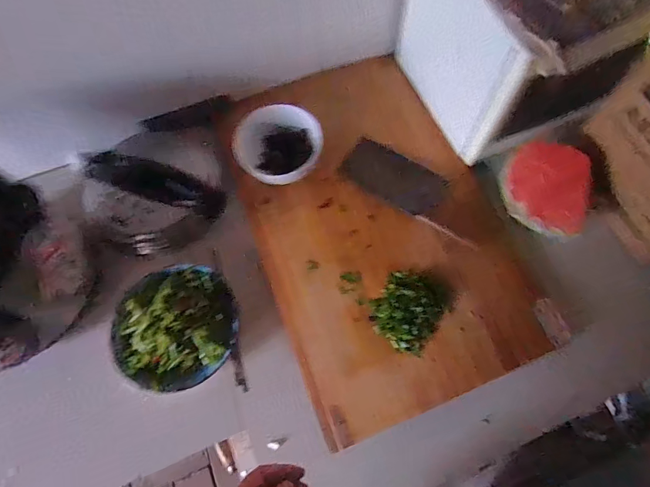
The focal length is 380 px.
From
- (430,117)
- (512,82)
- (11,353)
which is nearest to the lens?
(512,82)

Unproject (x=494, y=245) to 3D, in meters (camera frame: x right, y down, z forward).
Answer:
(0.295, 0.004, 0.635)

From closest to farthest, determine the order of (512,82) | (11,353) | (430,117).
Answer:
1. (512,82)
2. (11,353)
3. (430,117)

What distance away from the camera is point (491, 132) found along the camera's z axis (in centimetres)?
61.5

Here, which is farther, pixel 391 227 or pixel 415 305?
pixel 391 227

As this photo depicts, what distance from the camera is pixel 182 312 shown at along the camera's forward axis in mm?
610

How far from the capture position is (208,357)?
61.2 cm

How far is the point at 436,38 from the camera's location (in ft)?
2.13

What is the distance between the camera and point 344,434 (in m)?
0.57

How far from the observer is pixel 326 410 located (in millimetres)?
584

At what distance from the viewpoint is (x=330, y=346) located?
605 mm

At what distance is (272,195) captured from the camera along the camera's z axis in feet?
2.23

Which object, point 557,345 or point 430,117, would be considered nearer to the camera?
point 557,345

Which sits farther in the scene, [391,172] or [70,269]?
[391,172]

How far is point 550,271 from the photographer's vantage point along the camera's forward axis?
0.62m

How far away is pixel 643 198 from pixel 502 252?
0.774 feet

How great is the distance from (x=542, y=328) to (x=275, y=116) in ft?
1.89

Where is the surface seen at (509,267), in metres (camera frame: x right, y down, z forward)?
(0.319, 0.042, 0.629)

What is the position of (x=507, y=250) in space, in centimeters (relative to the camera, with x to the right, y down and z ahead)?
(31.8, 1.3, 63.5)

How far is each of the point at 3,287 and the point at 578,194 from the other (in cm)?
85.3

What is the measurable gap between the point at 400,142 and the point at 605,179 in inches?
14.53

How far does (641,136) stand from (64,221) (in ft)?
3.05

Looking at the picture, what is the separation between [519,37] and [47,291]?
741 millimetres
